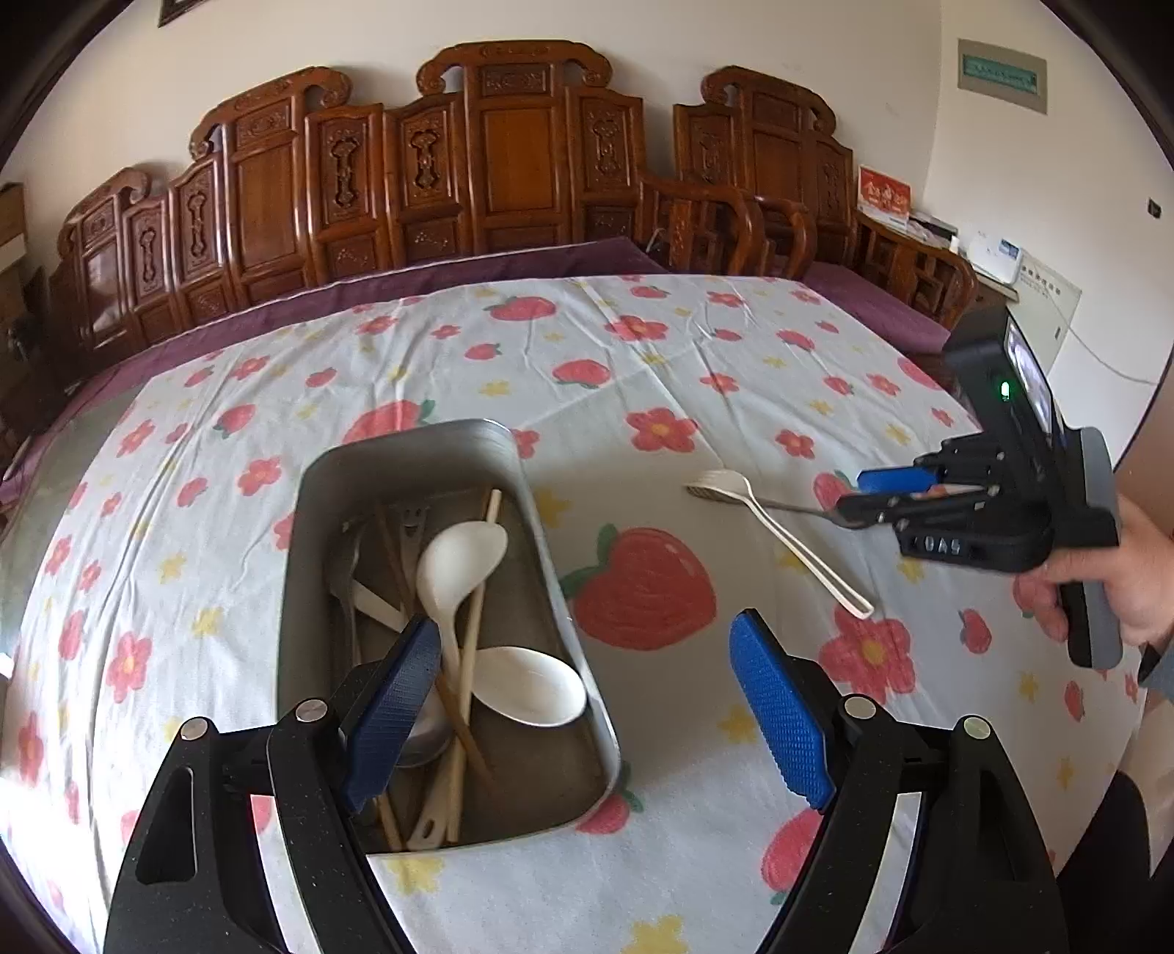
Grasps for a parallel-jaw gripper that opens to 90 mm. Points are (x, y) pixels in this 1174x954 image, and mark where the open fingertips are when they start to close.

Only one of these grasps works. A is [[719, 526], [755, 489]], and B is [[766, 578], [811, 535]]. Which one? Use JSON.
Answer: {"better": "A", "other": "slips"}

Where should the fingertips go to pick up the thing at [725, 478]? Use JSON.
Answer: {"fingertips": [[739, 531], [767, 506]]}

